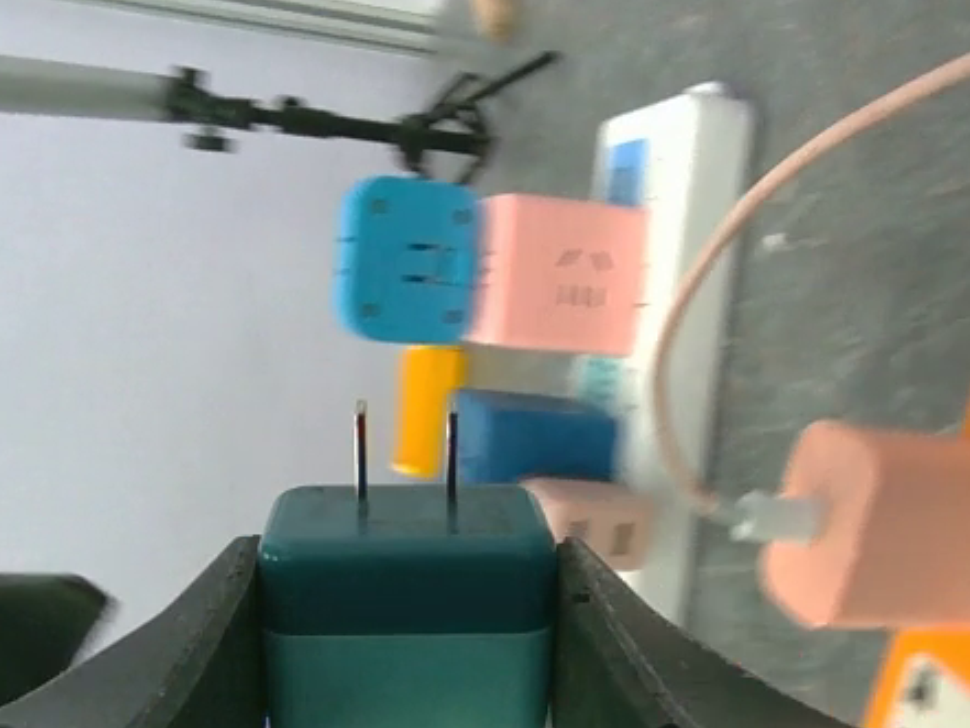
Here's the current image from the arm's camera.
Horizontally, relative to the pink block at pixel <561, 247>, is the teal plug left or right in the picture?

left

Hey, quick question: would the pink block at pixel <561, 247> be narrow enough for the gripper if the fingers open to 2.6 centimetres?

nope

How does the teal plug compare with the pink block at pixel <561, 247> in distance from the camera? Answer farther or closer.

closer

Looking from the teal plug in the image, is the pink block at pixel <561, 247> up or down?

up

